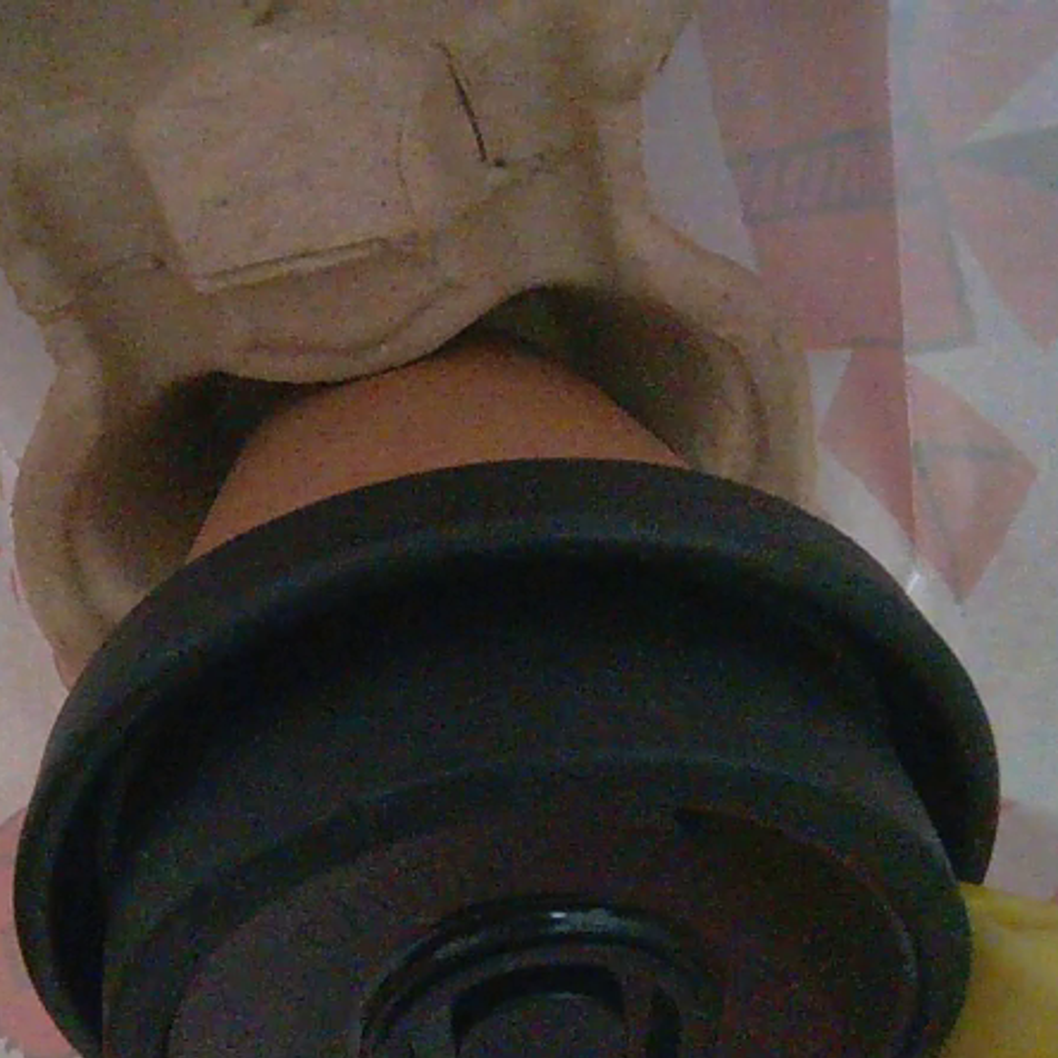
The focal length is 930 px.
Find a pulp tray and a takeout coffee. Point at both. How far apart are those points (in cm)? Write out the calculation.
Pulp tray: at (313, 167), depth: about 9.7 cm
Takeout coffee: at (503, 692), depth: about 6.5 cm
Offset in the image plane: about 5.3 cm
Depth offset = 9.7 - 6.5 = 3.2 cm
Distance = sqrt(offset in the image plane^2 + depth offset^2) = sqrt(5.3^2 + 3.2^2) = 6.2 cm
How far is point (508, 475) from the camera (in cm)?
7.3
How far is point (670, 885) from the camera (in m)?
0.069
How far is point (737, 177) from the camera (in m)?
0.141
